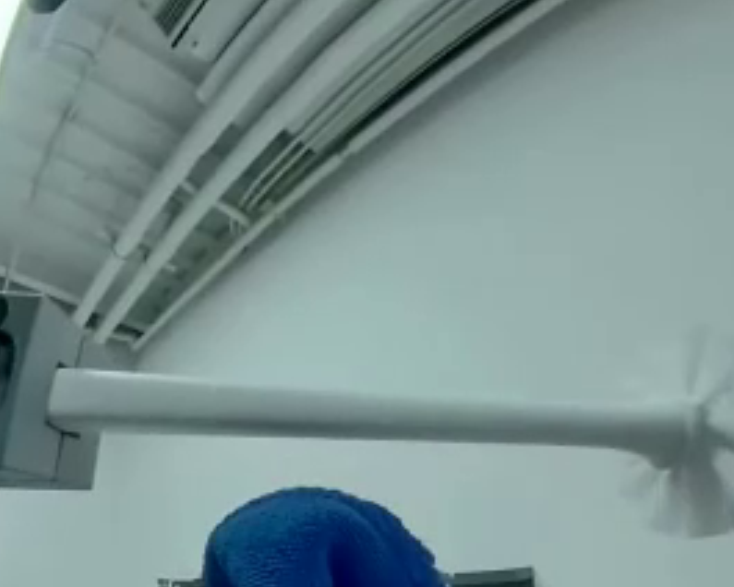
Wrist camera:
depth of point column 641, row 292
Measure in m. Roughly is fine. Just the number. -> 0.8
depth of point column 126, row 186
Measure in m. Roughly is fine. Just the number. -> 2.0
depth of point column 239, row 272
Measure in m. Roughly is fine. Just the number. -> 1.9
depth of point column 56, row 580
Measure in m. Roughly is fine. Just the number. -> 1.5
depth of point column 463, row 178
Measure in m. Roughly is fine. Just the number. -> 1.2
